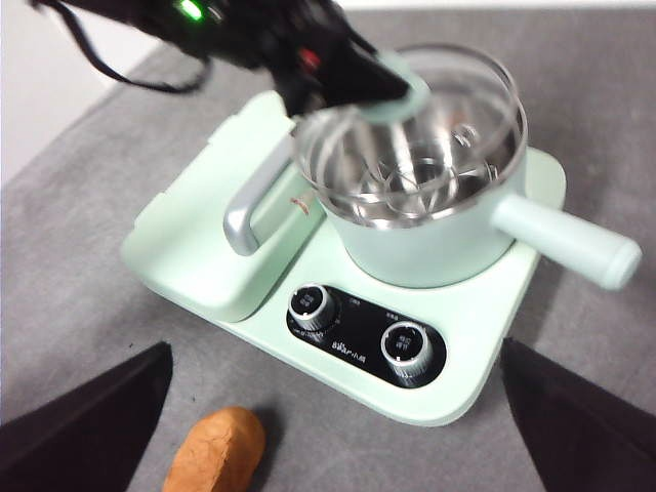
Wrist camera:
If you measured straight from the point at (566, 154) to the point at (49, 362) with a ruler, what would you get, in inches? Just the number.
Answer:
23.0
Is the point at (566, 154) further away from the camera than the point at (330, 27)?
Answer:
Yes.
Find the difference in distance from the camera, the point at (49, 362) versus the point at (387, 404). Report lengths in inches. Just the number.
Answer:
7.6
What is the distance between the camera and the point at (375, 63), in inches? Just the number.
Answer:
11.5
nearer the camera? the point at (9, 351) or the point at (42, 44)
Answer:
point at (9, 351)
